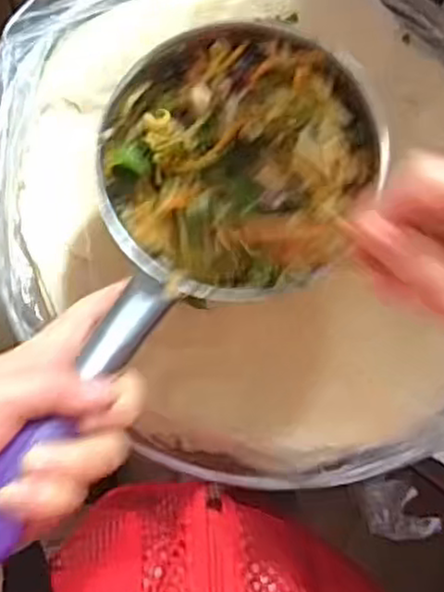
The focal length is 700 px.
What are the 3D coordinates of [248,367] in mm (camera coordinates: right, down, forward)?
(16, 47, 516)

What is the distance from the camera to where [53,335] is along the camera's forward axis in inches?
13.84

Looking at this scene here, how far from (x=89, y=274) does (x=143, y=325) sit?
11.5 centimetres

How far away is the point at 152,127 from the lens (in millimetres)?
424

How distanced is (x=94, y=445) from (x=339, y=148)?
220 millimetres

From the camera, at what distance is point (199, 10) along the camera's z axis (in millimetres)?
520

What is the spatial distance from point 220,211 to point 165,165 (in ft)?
0.152

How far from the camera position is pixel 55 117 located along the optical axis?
0.507m

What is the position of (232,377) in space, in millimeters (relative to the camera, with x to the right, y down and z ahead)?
(5, 54, 513)

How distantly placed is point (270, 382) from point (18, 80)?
291 millimetres

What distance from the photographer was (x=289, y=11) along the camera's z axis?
525mm

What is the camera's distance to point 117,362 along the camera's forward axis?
35.9cm

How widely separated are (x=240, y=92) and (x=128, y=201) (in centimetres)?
9.7

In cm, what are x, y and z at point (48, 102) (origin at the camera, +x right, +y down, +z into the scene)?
(-13.2, -14.8, 50.9)

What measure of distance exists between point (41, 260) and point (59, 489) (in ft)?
0.678

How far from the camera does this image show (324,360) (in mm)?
517

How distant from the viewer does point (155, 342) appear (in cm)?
50.6

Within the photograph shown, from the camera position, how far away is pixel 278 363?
517 mm
